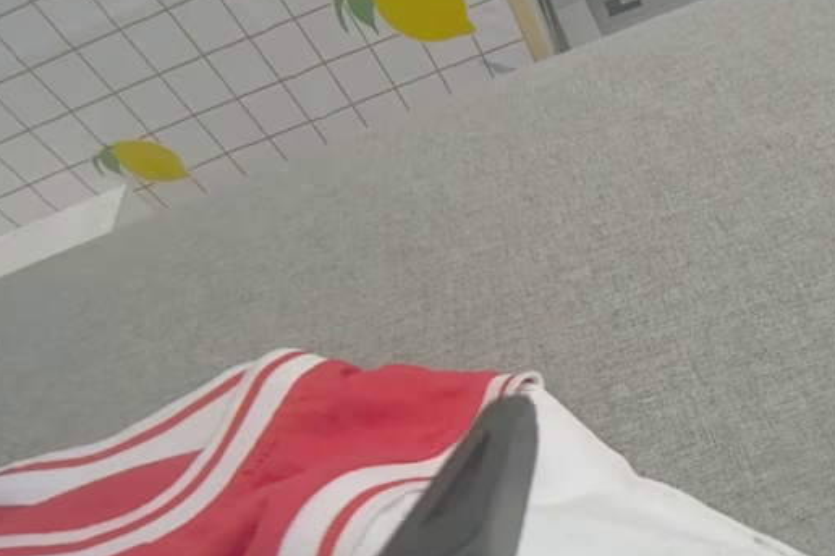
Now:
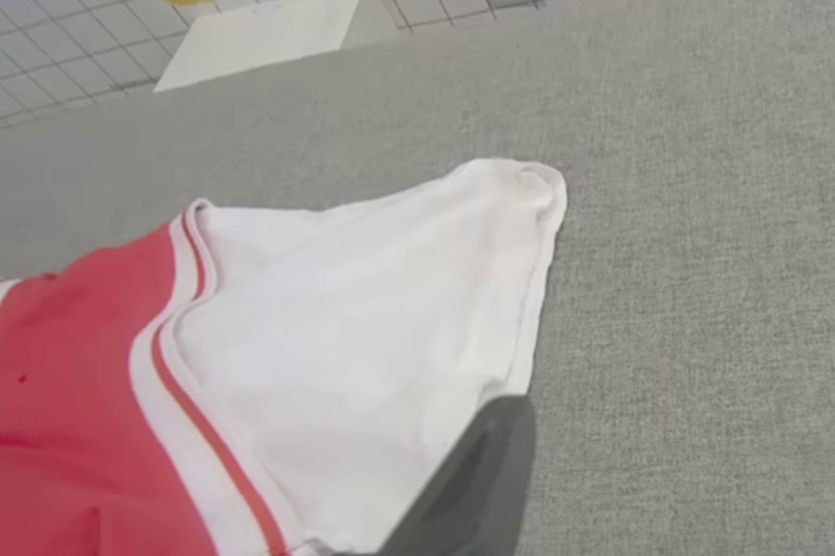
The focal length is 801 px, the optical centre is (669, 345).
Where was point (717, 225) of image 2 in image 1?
[339, 338]
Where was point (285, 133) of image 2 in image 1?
out of view
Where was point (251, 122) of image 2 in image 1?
out of view
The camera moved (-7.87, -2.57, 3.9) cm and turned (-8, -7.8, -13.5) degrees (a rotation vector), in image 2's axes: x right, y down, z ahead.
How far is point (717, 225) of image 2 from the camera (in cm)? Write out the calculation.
Match in image 1: (339, 338)
Lens distortion: small
Corrected for the turn = (339, 338) rotated by (8, 7.8, 13.5) degrees = (478, 166)
Parallax in x = 478 - 717 = -239 px
Pixels from centre = 478 - 669 = -191 px
Depth = (focal length · move right - pixels from centre · move ahead) / parallax = (801 · (-7.87) - (-191) · 3.9) / (-239) = (-6303.87 - (-744.9)) / (-239) = -5558.97 / (-239) = 23.3 cm
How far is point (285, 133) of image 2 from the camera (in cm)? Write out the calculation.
Match in image 1: out of view, so can't triangulate
Estimated depth ≈ 31.5 cm
